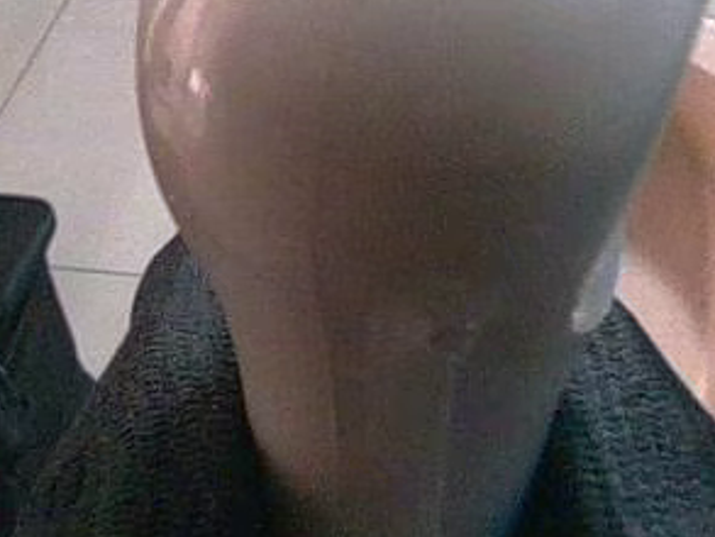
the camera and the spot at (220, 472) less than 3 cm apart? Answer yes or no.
no

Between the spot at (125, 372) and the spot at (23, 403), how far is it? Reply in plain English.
Close to 66.5 cm.

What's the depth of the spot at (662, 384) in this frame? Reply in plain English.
Estimated at 6.7 cm.

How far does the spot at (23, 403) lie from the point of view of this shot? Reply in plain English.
Looks like 69.0 cm.

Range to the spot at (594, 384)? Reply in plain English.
6.6 cm or so.

